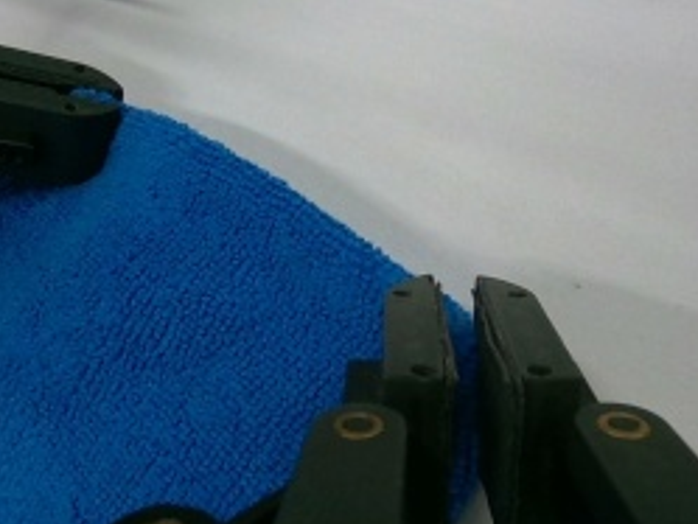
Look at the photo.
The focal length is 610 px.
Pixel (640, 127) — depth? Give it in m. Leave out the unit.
0.120

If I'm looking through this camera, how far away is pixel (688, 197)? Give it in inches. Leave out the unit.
4.3

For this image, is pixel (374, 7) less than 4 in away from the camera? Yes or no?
no

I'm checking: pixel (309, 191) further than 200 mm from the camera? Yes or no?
no

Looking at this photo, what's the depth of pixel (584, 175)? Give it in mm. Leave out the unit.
120

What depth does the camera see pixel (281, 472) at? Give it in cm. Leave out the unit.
9.5

